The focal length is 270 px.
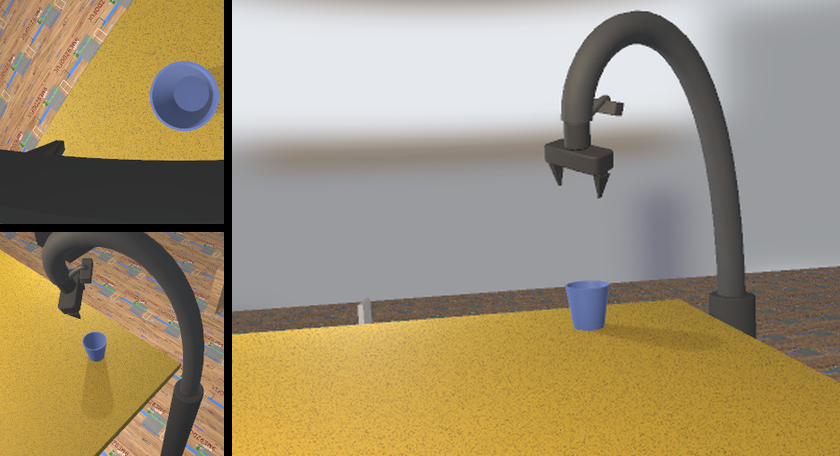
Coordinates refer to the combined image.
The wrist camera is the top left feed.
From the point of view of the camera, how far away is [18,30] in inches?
59.21

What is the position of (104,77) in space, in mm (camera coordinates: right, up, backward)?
(-12, 53, -415)

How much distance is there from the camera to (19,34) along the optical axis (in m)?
1.503

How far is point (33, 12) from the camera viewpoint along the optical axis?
1449mm

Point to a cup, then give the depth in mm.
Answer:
[184, 95], 364 mm

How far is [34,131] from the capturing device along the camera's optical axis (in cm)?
151.7

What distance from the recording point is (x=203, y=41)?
34.9 cm

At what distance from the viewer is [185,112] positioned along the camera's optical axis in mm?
358

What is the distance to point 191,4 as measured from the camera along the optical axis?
349 millimetres

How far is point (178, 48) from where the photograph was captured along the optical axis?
364 millimetres
